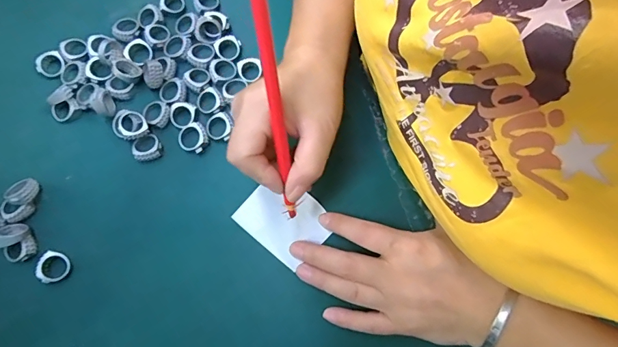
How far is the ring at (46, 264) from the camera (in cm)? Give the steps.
Edge pixels: (35, 267), (72, 266)
True span ≈ 2.9 cm
Span in pixels = √((72 − 35)² + (267 − 266)²) = 37 px
Focal length ≈ 400 px
Distance from the camera = focal length × true span / span in pixels = 400 × 2.9 / 37 = 31.4 cm
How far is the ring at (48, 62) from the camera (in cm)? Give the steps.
Edge pixels: (34, 63), (65, 63)
True span ≈ 2.8 cm
Span in pixels = 65 − 34 = 31 px
Distance from the camera = focal length × true span / span in pixels = 400 × 2.8 / 31 = 36.1 cm
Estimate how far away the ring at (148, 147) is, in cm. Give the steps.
Edge pixels: (131, 148), (162, 148)
True span ≈ 2.7 cm
Span in pixels = 162 − 131 = 31 px
Distance from the camera = focal length × true span / span in pixels = 400 × 2.7 / 31 = 34.8 cm
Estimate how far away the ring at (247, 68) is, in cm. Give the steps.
Edge pixels: (237, 70), (262, 70)
True span ≈ 2.3 cm
Span in pixels = 262 − 237 = 25 px
Distance from the camera = focal length × true span / span in pixels = 400 × 2.3 / 25 = 36.8 cm
